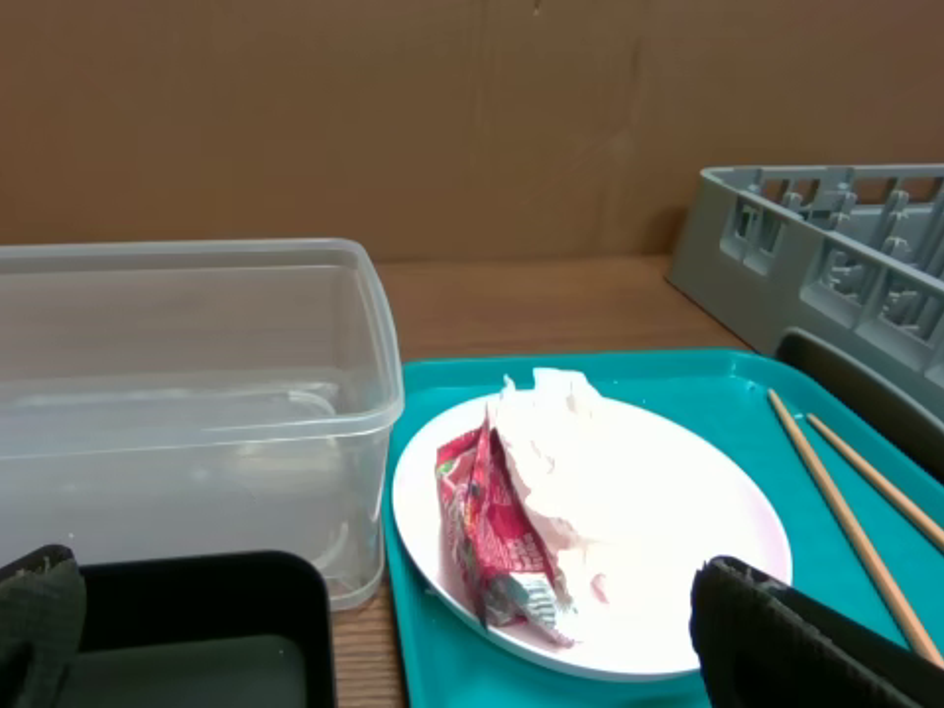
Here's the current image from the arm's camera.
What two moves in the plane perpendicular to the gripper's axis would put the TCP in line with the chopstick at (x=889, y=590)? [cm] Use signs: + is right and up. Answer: 22.7, -15.0
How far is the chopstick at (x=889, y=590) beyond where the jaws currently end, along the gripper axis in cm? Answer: 14.1
